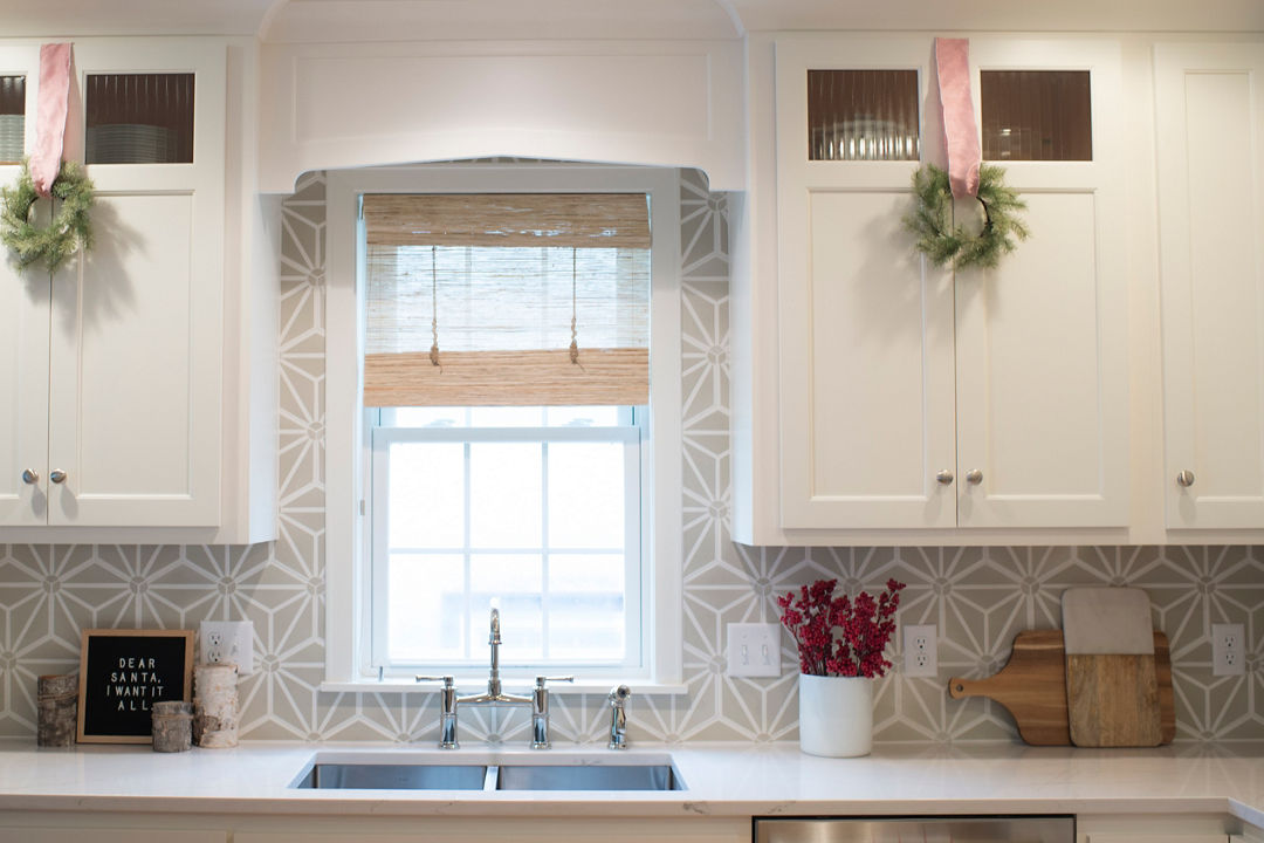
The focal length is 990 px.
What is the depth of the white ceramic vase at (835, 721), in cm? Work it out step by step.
Edge pixels: (835, 676), (835, 758)
Actual span ≈ 17.9 cm
Span in pixels = 758 − 676 = 82 px
Depth = focal length × actual span ÷ span in pixels = 990 × 17.9 ÷ 82 = 216.1 cm
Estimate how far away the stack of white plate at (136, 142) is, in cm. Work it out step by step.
Edge pixels: (87, 144), (175, 144)
Actual span ≈ 18.9 cm
Span in pixels = 175 − 87 = 88 px
Depth = focal length × actual span ÷ span in pixels = 990 × 18.9 ÷ 88 = 212.6 cm
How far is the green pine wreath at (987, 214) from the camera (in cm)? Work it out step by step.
Edge pixels: (902, 224), (1028, 225)
Actual span ≈ 25.9 cm
Span in pixels = √((1028 − 902)² + (225 − 224)²) = 126 px
Depth = focal length × actual span ÷ span in pixels = 990 × 25.9 ÷ 126 = 203.5 cm
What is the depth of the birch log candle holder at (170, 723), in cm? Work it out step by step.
Edge pixels: (172, 700), (172, 752)
Actual span ≈ 11.6 cm
Span in pixels = 752 − 700 = 52 px
Depth = focal length × actual span ÷ span in pixels = 990 × 11.6 ÷ 52 = 220.8 cm
